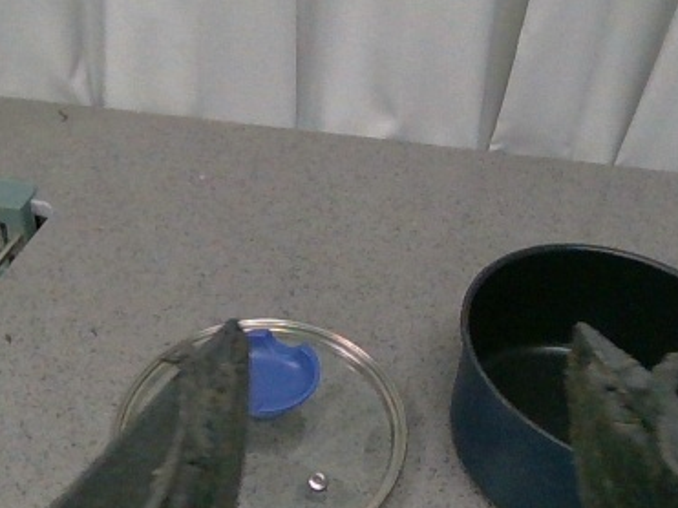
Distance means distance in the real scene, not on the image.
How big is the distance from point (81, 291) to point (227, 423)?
1.536 feet

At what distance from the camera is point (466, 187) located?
2.193 feet

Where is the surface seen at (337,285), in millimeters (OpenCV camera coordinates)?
(-1, 23, 542)

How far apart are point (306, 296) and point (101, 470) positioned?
460 millimetres

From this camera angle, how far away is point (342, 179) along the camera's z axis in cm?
66.3

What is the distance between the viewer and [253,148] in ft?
2.296

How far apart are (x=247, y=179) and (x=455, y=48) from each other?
0.224 meters

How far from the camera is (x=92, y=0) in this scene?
0.690m

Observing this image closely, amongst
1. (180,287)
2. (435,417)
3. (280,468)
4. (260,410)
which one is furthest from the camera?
(180,287)

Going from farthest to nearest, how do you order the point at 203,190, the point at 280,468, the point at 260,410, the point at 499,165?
1. the point at 499,165
2. the point at 203,190
3. the point at 280,468
4. the point at 260,410

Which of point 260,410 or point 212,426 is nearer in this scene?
point 212,426

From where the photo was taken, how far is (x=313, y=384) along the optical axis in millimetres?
392

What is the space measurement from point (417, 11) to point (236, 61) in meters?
0.180

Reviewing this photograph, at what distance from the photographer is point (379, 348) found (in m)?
0.492

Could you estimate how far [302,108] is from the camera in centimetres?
73.1

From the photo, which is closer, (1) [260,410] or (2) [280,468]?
(1) [260,410]

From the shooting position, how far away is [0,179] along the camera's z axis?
0.623 meters

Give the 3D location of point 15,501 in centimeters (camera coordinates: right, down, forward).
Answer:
(-16.9, 12.9, 38.4)

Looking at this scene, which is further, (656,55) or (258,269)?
(656,55)

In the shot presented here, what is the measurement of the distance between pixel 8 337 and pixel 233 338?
0.437 metres

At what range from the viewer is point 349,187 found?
655 mm

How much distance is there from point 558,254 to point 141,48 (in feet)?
1.517

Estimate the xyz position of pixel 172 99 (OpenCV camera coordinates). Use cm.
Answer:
(-16.9, -15.7, 73.2)
